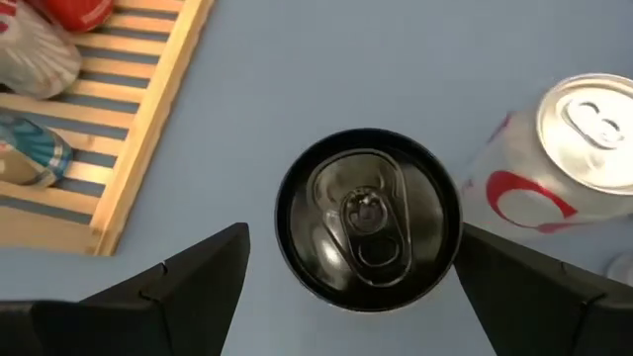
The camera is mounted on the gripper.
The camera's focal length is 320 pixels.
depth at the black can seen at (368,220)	9.8 cm
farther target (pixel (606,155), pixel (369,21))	pixel (369,21)
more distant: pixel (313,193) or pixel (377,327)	pixel (377,327)
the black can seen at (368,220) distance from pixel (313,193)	1.9 cm
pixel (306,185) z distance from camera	10.1 cm
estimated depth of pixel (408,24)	31.5 cm
